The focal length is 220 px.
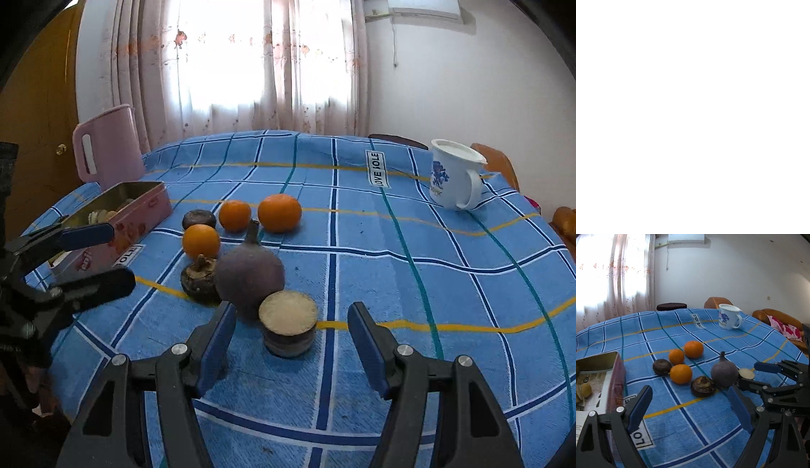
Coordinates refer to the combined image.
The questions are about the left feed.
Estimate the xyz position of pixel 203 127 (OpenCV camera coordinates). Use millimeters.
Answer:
(-499, -696, 1072)

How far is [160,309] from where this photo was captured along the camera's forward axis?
151mm

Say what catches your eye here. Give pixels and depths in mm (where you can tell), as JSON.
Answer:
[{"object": "blue checked tablecloth", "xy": [432, 288], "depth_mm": 156}, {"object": "pink pitcher", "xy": [108, 148]}, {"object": "pink tin", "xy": [144, 212], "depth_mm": 236}, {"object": "purple stemmed fruit", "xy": [250, 277], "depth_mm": 132}]

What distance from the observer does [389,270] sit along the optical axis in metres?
0.176

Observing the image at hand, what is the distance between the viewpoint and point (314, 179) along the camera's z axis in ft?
1.155

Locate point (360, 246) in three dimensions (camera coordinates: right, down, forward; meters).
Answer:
(0.067, -0.001, 0.205)

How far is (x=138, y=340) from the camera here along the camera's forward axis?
0.126m

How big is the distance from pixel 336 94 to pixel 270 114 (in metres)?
0.885

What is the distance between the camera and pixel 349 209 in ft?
0.879

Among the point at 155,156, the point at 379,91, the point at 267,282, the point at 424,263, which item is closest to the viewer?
the point at 267,282

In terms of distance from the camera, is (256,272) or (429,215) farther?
(429,215)

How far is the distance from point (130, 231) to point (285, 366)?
23.7cm

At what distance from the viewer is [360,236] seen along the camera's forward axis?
0.719ft

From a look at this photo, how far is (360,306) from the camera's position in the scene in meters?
0.102

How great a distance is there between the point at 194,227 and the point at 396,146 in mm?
392

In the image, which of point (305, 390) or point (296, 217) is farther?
point (296, 217)

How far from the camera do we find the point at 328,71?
1482 millimetres

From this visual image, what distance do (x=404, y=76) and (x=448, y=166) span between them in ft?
7.791
